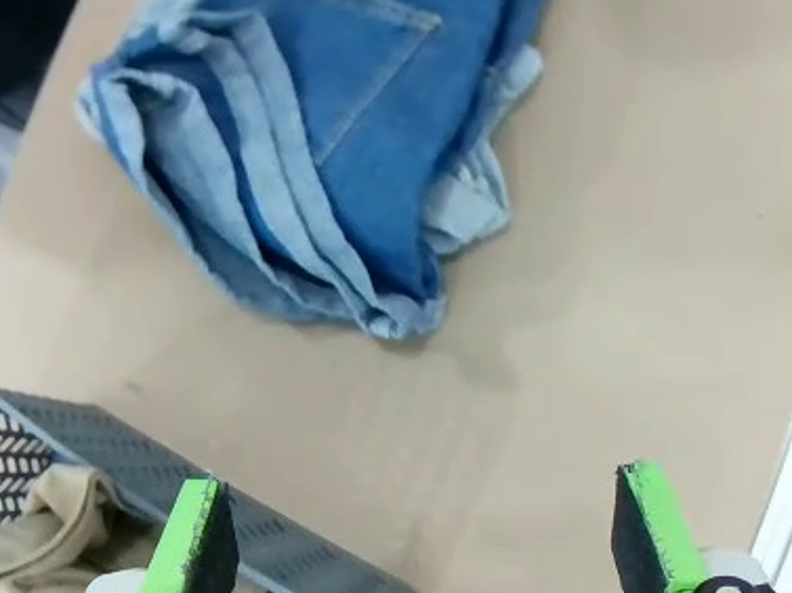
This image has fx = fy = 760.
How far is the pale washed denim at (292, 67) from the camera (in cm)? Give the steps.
Actual size ≈ 19.6 cm
Endpoints: (170, 27), (488, 131)
Size in pixels = √((488 − 170)² + (131 − 27)²) = 335 px
Distance = focal length × actual size / size in pixels = 760 × 19.6 / 335 = 44.5 cm
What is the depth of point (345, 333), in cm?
47.3
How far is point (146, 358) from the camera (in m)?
0.506
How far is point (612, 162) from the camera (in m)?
0.449
